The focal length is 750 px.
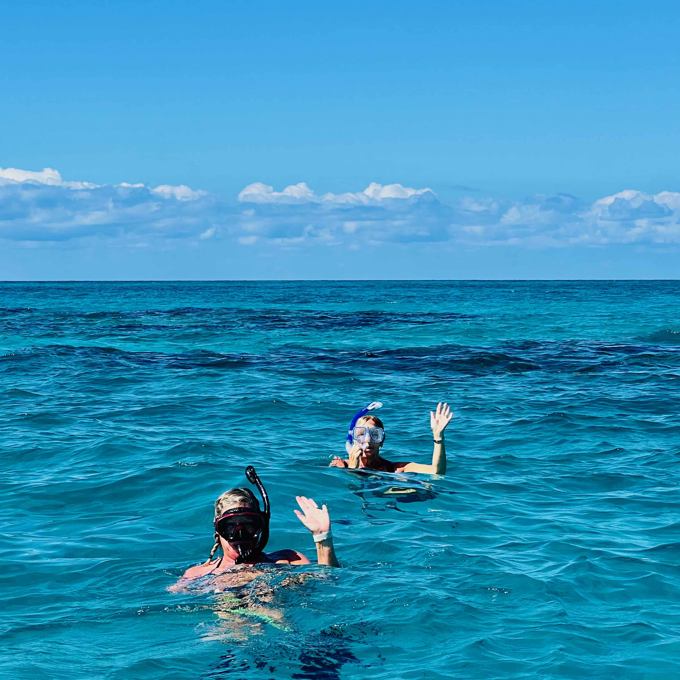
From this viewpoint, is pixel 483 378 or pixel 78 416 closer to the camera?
pixel 78 416

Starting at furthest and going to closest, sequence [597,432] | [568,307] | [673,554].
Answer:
[568,307] > [597,432] > [673,554]

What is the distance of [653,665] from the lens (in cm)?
520

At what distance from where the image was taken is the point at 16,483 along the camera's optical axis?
32.6 ft

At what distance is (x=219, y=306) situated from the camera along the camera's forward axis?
2111 inches

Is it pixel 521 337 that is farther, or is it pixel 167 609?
pixel 521 337

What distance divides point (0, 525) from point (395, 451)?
19.4 feet

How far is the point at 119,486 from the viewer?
32.3ft

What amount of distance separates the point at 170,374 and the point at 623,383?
11.3 meters

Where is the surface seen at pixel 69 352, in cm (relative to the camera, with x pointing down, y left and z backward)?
(39, 846, -2358)

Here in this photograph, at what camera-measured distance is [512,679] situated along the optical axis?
5031 mm

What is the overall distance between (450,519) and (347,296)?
63877mm

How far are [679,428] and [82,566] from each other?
402 inches

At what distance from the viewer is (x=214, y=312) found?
4516cm

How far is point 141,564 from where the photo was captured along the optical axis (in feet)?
23.9

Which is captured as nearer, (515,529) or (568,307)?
(515,529)

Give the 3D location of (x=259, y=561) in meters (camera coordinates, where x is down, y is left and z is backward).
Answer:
(1.84, 0.67, -6.26)

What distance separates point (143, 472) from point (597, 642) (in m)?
6.70

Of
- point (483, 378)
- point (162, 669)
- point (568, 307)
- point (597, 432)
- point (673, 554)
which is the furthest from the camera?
point (568, 307)

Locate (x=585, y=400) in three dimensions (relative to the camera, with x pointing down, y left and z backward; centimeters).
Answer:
(126, -511, -1565)

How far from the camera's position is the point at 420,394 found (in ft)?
55.0

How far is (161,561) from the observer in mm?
7363

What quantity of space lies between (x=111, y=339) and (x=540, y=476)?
68.6 ft
